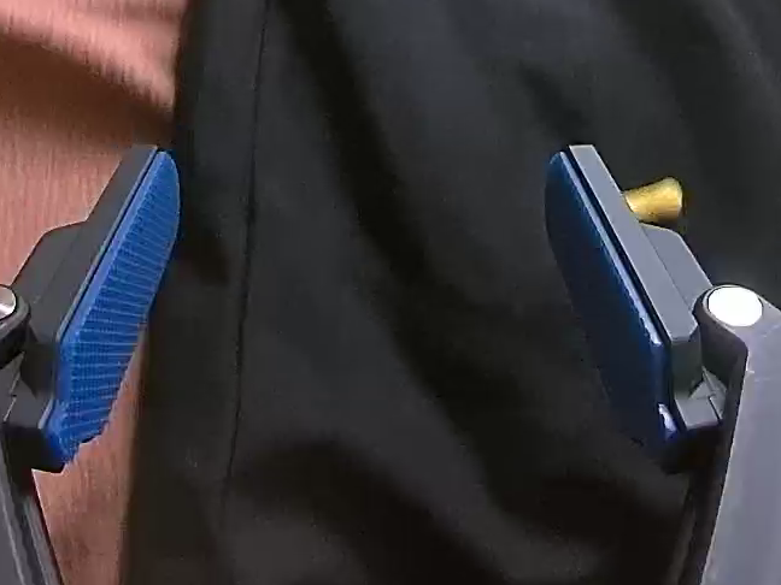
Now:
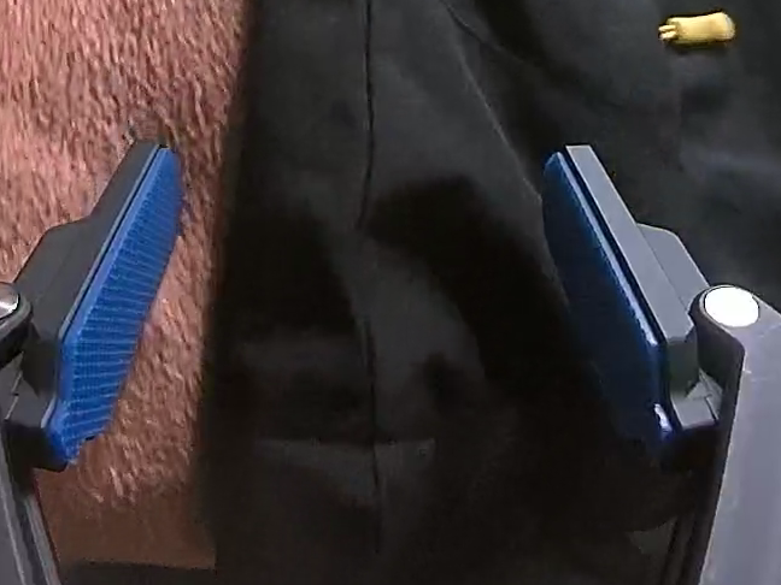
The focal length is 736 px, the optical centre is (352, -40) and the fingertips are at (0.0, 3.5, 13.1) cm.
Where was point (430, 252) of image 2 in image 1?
[303, 490]
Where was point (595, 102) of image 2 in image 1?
[499, 319]
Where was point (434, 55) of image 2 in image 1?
[317, 313]
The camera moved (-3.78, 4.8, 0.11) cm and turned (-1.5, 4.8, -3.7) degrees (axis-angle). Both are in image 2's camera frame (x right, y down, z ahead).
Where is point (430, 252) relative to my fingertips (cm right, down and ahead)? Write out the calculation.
Match in image 1: (303, 490)
Lens distortion: too large to triangulate
Estimated depth ≈ 11.9 cm
Right of the camera ≈ 1.3 cm
Down from the camera ≈ 5.0 cm
From the fingertips = (right, down, depth) − fingertips = (1.3, 5.0, 11.9) − (0.0, 3.5, 13.1) = (1.3, 1.5, -1.2) cm
Would the fingertips close on that exact spot? maybe
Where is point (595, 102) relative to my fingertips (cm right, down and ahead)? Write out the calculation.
Match in image 1: (499, 319)
Lens distortion: too large to triangulate
Estimated depth ≈ 15.5 cm
Right of the camera ≈ 5.4 cm
Down from the camera ≈ 3.2 cm
From the fingertips = (right, down, depth) − fingertips = (5.4, 3.2, 15.5) − (0.0, 3.5, 13.1) = (5.4, -0.3, 2.4) cm
Would the fingertips close on that exact spot? no
